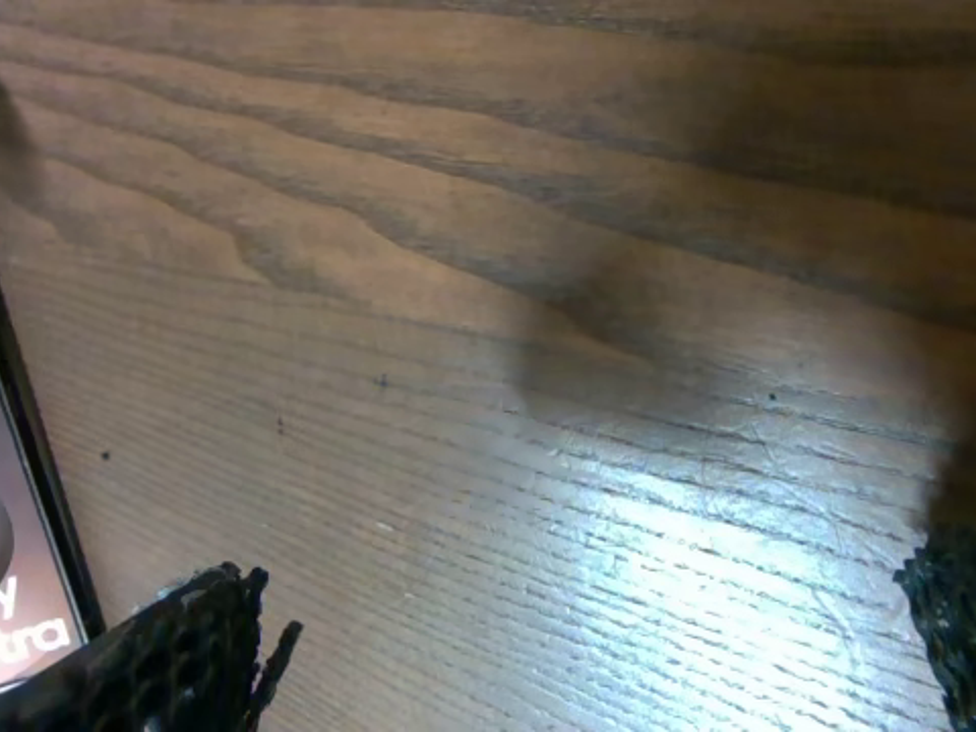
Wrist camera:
The phone at <9, 613> — how far ahead of the fingertips along the approach axis? In inches, please. The approach-axis offset between the TCP and the phone at <9, 613> is 3.6 in.
right shift needed to reach the phone at <9, 613>? (Y/N) N
in the cam frame, jaws up or down toward the phone at <9, 613> Pointing the TCP at the phone at <9, 613> means moving it in the image down.
